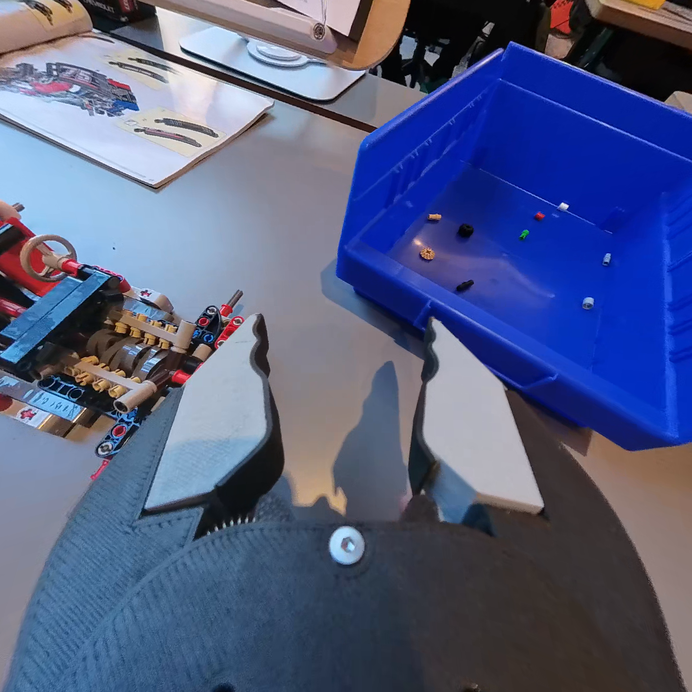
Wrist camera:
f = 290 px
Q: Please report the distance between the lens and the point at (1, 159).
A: about 23.5cm
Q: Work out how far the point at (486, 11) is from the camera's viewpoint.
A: about 111.1cm
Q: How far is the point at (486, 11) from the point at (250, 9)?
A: about 141.1cm
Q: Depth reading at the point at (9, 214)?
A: about 14.4cm
